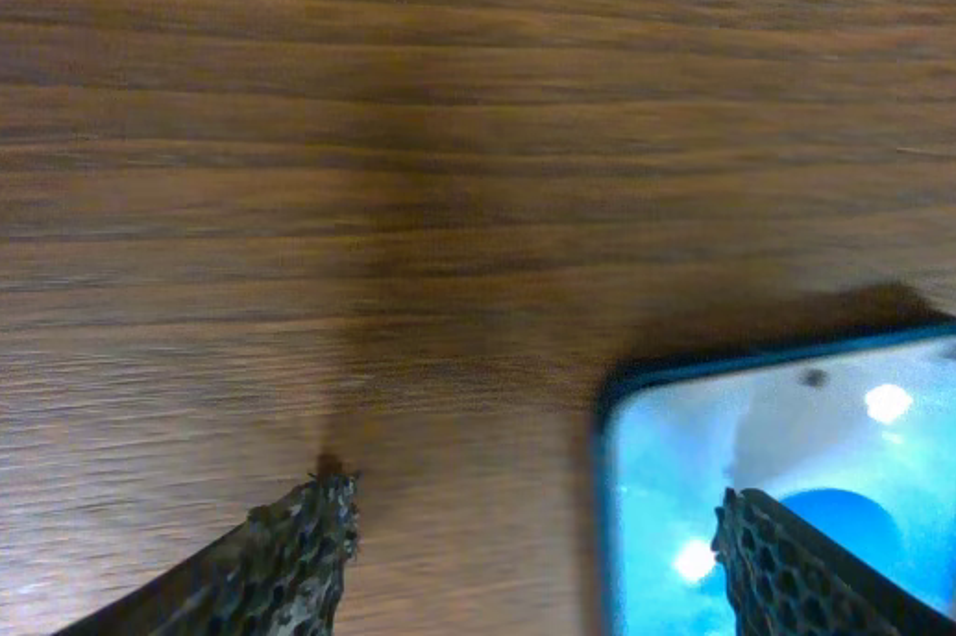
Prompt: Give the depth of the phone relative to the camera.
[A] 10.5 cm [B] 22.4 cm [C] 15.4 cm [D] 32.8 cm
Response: A

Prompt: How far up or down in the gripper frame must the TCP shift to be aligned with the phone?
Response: Up by 0.7 cm.

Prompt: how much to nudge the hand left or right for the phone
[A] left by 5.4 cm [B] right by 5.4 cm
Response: B

